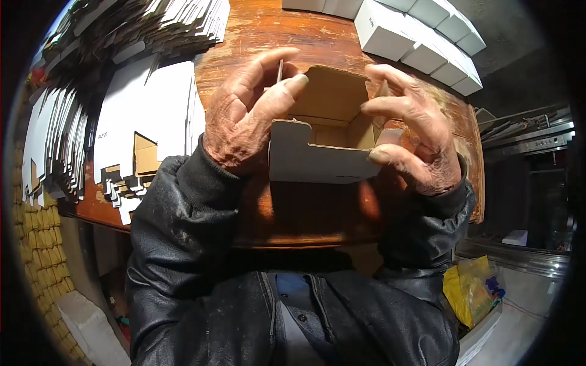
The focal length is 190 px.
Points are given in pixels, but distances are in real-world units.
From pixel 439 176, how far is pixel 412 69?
350mm

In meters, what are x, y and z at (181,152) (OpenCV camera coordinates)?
(-0.139, -0.037, 0.202)

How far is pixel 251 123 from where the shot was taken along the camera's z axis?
0.404ft

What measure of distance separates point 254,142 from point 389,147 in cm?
10.2

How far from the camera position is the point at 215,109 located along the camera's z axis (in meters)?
0.126

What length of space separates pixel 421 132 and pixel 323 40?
301 millimetres

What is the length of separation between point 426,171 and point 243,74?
0.571 feet

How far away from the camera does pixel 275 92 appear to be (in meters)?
0.120

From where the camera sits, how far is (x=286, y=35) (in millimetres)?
284

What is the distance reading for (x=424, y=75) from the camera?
323 mm

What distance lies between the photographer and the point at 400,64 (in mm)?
315

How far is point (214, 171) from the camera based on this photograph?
0.140 metres

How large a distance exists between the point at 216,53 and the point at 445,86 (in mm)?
559

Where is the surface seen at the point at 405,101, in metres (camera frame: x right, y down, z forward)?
(0.092, -0.066, 0.123)

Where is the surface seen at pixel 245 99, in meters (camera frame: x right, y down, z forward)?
(-0.037, -0.064, 0.133)

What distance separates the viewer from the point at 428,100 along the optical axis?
13.0 cm

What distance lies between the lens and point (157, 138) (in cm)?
20.4
